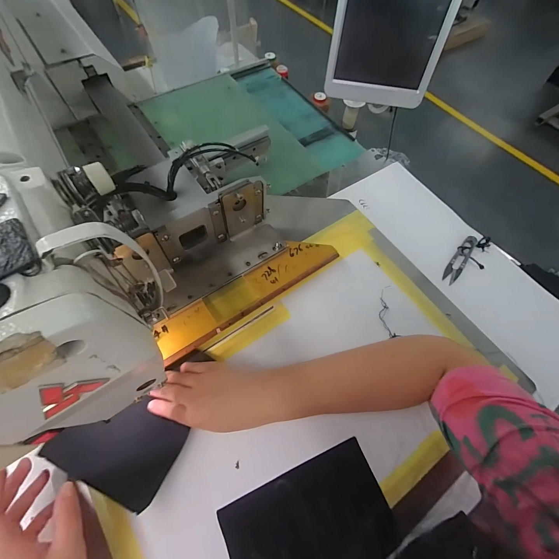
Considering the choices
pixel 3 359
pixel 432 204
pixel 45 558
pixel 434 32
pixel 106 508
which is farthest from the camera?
pixel 432 204

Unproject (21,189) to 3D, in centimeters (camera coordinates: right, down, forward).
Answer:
(-15.1, -5.3, 16.8)

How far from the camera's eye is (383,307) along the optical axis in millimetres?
420

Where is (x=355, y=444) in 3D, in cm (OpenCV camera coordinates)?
(9.1, 19.7, 34.3)

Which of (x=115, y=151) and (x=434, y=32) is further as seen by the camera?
(x=115, y=151)

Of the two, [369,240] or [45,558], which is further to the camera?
[369,240]

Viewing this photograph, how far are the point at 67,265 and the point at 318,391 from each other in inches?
10.71

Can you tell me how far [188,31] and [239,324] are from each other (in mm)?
732

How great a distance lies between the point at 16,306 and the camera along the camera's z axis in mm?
136

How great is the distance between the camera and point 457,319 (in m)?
0.417

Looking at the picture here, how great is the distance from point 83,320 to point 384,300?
0.379 meters

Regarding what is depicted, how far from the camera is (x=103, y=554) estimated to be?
28.6 centimetres

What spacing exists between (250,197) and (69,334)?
28.0 centimetres

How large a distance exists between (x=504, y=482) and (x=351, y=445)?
0.152m

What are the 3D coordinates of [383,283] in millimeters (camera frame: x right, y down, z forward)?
(160, 7, 439)

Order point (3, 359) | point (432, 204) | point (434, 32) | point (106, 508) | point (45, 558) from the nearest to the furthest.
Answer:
point (3, 359), point (45, 558), point (106, 508), point (434, 32), point (432, 204)

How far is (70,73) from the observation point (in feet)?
1.646

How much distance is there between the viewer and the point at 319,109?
0.642m

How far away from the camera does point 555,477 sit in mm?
207

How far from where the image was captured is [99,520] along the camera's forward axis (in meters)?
0.295

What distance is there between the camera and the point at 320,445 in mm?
346

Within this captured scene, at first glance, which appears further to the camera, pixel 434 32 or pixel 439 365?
pixel 434 32

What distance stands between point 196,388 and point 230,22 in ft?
2.909
